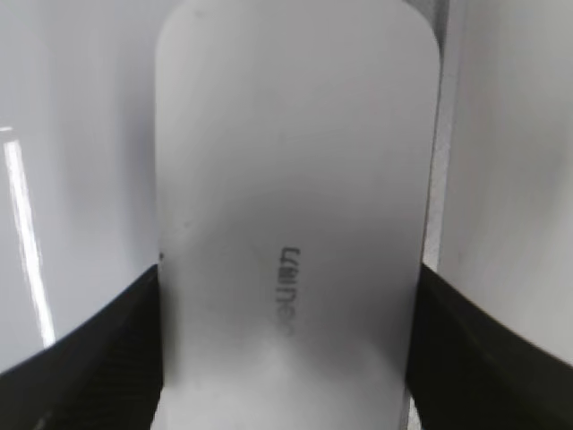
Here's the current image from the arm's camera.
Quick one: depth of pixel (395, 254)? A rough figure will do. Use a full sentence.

Relative to the camera, pixel (395, 254) sits at a depth of 10 centimetres.

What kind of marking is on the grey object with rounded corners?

Sideways brand lettering

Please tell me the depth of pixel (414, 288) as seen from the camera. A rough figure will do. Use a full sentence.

Relative to the camera, pixel (414, 288) sits at a depth of 10 centimetres.

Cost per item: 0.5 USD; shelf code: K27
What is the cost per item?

0.5 USD

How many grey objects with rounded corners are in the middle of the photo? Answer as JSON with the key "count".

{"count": 1}

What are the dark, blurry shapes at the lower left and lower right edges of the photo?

Gripper fingers

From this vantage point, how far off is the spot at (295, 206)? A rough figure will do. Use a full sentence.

The distance between the camera and the spot at (295, 206) comes out to 10 centimetres.

